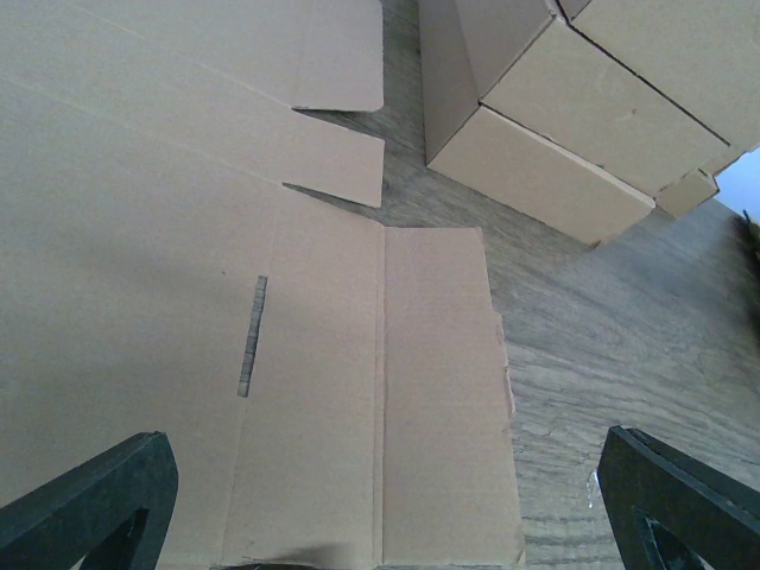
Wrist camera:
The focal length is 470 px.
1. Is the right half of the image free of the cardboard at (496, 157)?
no
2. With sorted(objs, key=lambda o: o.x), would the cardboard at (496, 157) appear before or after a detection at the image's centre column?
after
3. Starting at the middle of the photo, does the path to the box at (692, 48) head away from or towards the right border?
towards
